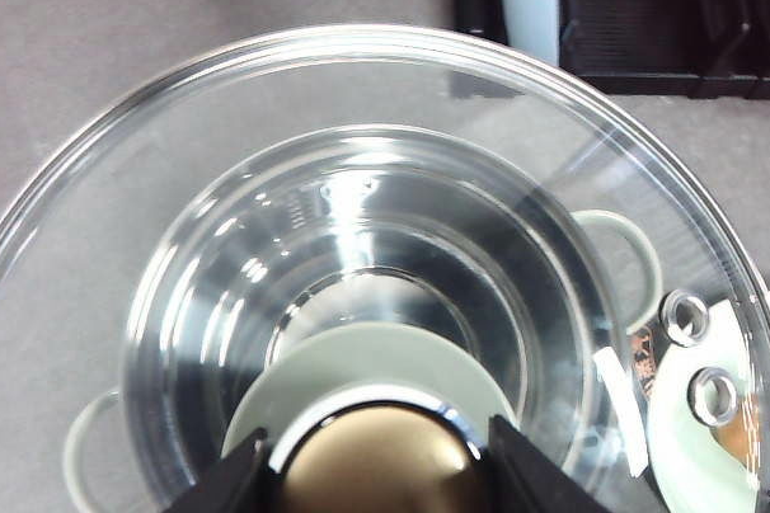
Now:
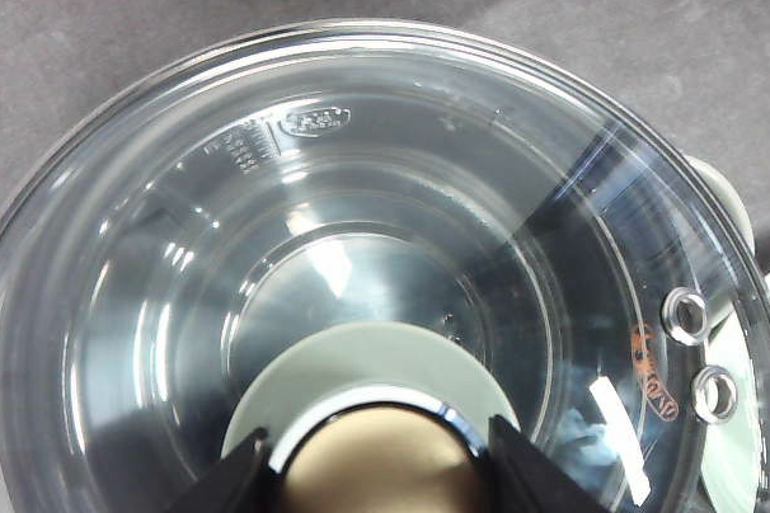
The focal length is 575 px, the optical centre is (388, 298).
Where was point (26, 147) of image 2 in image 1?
[121, 212]
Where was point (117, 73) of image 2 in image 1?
[195, 160]
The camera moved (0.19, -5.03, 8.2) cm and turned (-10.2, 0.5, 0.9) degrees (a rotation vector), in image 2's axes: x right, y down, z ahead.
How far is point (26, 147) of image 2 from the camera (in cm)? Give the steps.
Same point in image 1: (121, 212)
Lens distortion: small
Corrected for the turn = (121, 212) rotated by (10.2, -0.5, -0.9) degrees = (101, 107)
Parallax in x = 101 - 26 = 75 px
Pixels from centre = 101 - 388 = -287 px
Depth = (focal length * move right - pixels from centre * move ahead) / parallax = (575 * 0.19 - (-287) * 8.2) / 75 = (109.25 - (-2353.4)) / 75 = 2462.65 / 75 = 32.8 cm
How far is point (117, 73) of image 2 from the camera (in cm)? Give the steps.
Same point in image 1: (195, 160)
Lens distortion: small
Corrected for the turn = (195, 160) rotated by (10.2, -0.5, -0.9) degrees = (174, 48)
Parallax in x = 174 - 117 = 57 px
Pixels from centre = 174 - 388 = -214 px
Depth = (focal length * move right - pixels from centre * move ahead) / parallax = (575 * 0.19 - (-214) * 8.2) / 57 = (109.25 - (-1754.8)) / 57 = 1864.05 / 57 = 32.7 cm
